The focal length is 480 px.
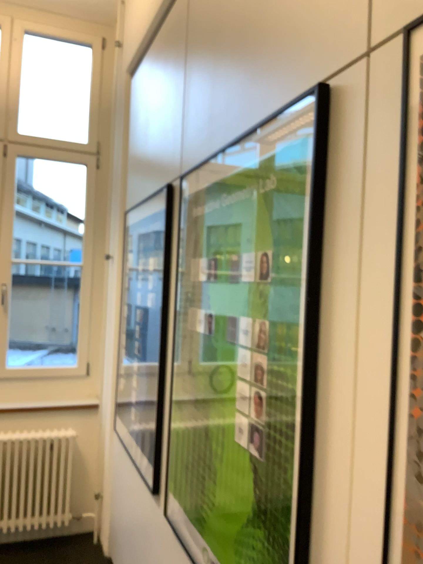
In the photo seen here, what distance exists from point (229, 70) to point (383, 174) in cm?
84

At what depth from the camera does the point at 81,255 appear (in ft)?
11.7

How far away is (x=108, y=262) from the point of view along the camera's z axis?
114 inches

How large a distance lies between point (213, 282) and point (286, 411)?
52 centimetres

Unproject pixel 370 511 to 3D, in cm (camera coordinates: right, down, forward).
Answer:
(27, 40, 81)

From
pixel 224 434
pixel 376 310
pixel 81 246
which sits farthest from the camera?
pixel 81 246

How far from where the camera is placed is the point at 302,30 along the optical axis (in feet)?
3.58

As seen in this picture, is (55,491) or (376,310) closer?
(376,310)

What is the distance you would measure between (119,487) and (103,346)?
0.82 m

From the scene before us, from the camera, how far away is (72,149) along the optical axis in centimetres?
346

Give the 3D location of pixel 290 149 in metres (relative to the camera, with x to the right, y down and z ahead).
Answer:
(0.18, -0.28, 1.07)

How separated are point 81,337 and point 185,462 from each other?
2.09m

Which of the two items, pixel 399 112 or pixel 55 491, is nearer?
pixel 399 112

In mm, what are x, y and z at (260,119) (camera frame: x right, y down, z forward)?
(129, -410, 1246)

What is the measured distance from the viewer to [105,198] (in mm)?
3193

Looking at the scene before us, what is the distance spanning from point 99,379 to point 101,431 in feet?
1.30

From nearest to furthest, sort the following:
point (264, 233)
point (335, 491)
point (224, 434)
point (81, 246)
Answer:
point (335, 491) < point (264, 233) < point (224, 434) < point (81, 246)

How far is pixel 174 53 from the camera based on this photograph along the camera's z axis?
2.09m

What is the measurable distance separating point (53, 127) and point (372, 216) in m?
4.72

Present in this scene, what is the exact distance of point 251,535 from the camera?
114cm

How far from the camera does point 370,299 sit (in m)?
0.84

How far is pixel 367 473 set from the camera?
32.1 inches

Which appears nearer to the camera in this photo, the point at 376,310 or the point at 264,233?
the point at 376,310
